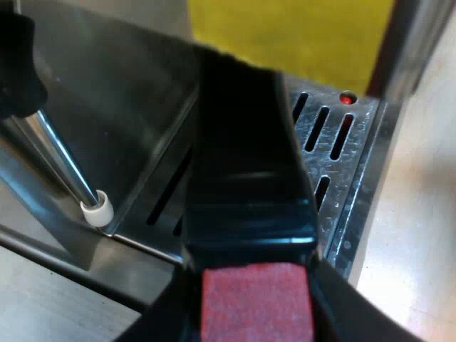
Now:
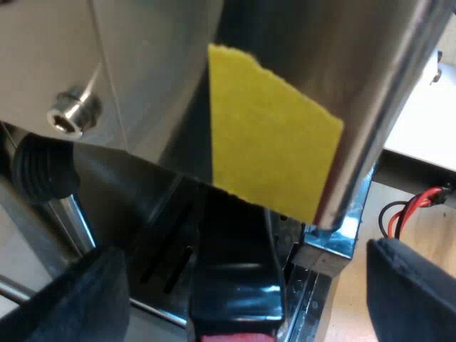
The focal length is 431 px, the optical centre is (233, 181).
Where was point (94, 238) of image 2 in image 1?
[85, 173]
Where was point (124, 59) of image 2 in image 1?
out of view
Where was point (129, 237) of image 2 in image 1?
[132, 175]
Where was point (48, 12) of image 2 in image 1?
out of view
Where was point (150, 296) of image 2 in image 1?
[159, 239]
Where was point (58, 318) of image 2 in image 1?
on the gripper
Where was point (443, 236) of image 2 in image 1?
out of view
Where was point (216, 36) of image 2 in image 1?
out of view
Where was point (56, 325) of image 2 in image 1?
on the gripper
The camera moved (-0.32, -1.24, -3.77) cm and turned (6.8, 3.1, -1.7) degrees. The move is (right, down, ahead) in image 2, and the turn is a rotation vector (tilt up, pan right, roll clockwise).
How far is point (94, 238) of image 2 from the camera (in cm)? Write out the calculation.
Match in image 1: (85, 173)
Lens distortion: small
Without the rotation = (85, 173) rotated by (-6.8, -3.1, 1.7) degrees = (57, 220)
Parallax in x = 57 − 94 = -37 px
Pixels from centre = 57 − 233 = -176 px
Depth = (focal length × move right − pixels from centre × move ahead) / parallax = (431 × (-0.32) − (-176) × (-3.77)) / (-37) = (-137.92 − 663.52) / (-37) = -801.44 / (-37) = 21.7 cm
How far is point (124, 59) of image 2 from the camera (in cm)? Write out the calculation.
Match in image 1: out of view, so can't triangulate
Depth ≈ 8.6 cm
